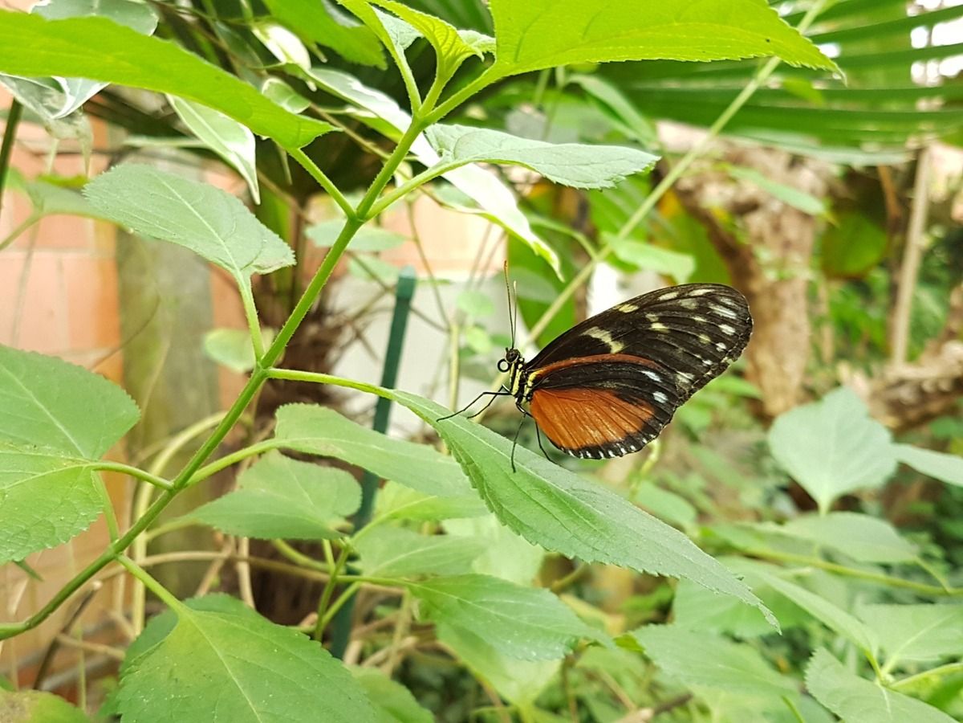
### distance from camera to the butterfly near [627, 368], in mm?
In camera coordinates, the butterfly near [627, 368] has a depth of 150 mm.

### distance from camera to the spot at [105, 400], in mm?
In camera coordinates, the spot at [105, 400] has a depth of 121 mm.

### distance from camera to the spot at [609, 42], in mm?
In camera coordinates, the spot at [609, 42] has a depth of 89 mm.

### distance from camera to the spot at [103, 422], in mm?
In camera coordinates, the spot at [103, 422] has a depth of 118 mm.

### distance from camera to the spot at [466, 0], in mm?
In camera coordinates, the spot at [466, 0] has a depth of 216 mm.

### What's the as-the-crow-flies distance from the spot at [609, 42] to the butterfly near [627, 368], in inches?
The direct distance between the spot at [609, 42] and the butterfly near [627, 368] works out to 2.8 in.

